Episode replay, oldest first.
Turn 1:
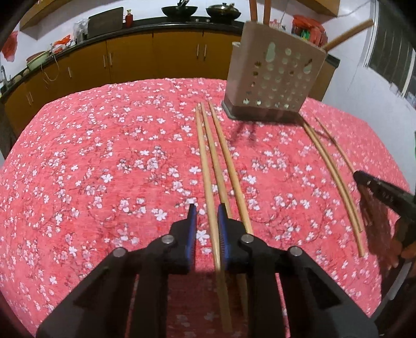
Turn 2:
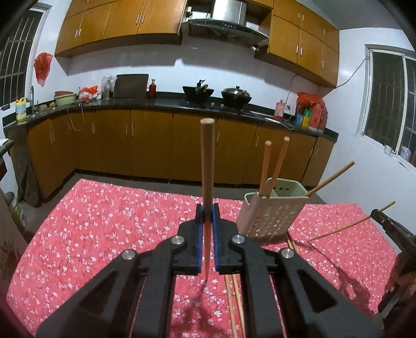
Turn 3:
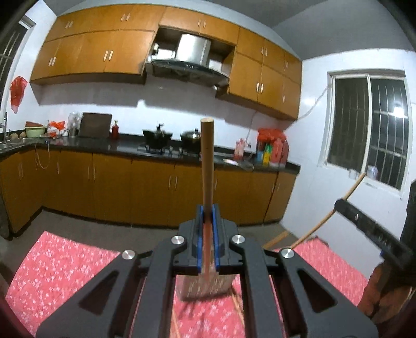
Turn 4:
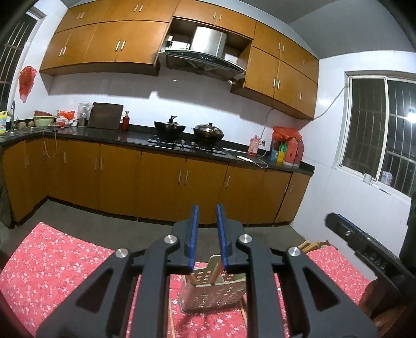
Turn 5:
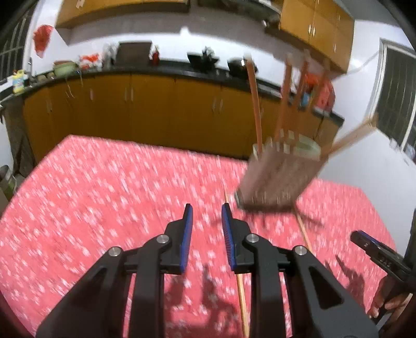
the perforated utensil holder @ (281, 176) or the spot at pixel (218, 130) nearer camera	perforated utensil holder @ (281, 176)
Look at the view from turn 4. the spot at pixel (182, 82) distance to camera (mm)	1612
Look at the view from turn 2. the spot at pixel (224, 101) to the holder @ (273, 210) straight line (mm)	1475
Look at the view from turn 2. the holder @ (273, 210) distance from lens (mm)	276
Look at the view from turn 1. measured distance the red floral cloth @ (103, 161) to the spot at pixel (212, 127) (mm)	140
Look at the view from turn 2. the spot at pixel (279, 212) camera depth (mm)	281
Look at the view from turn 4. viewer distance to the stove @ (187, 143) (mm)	1502
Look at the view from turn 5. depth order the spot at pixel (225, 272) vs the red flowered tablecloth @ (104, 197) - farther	red flowered tablecloth @ (104, 197)
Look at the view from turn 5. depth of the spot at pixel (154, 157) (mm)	352
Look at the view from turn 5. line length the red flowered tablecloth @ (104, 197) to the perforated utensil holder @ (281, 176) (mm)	297
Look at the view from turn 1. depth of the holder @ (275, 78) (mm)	173
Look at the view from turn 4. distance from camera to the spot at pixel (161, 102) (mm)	1627
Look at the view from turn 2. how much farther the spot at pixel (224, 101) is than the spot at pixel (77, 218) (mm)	1254
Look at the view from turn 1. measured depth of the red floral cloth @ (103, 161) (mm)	150
